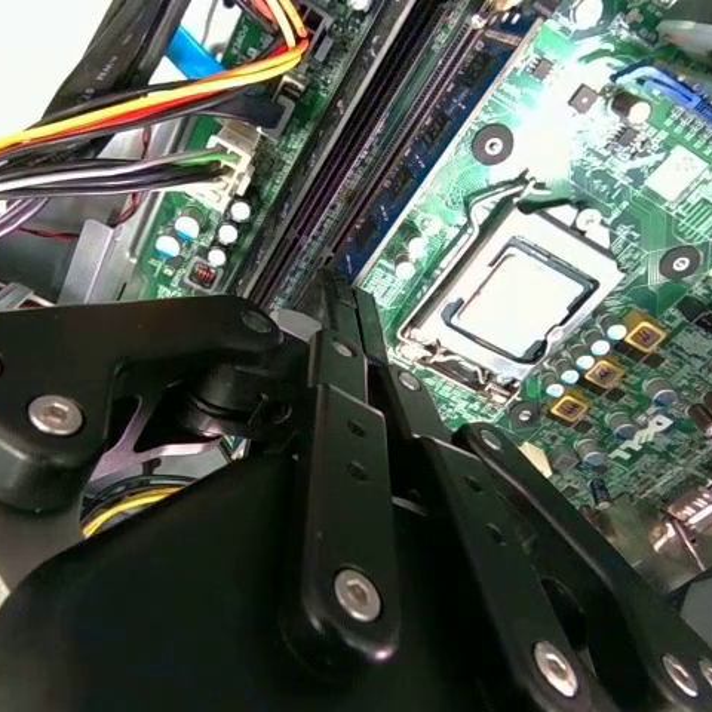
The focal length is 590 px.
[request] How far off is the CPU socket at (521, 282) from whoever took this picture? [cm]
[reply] 19.1 cm
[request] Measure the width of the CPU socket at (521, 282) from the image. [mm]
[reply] 66 mm
